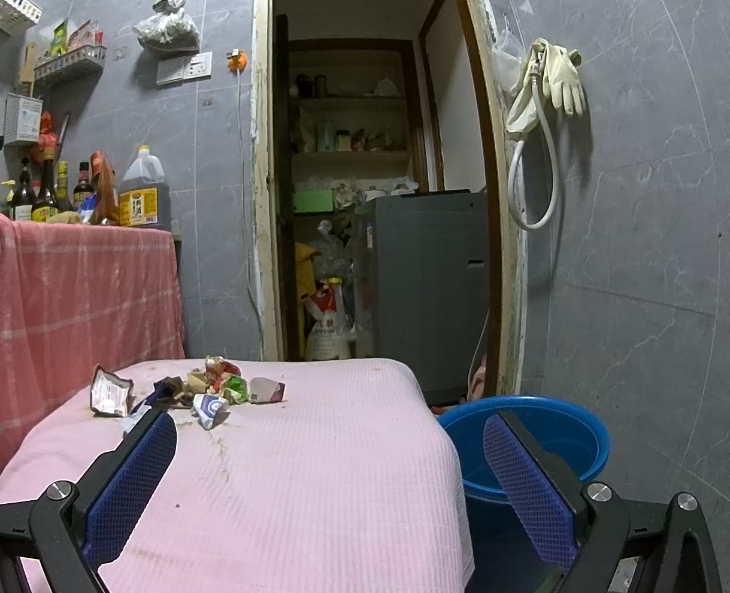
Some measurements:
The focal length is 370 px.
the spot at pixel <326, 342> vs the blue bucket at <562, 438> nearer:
blue bucket at <562, 438>
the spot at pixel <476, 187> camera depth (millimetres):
1595
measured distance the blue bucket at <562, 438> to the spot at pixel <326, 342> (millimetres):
1483
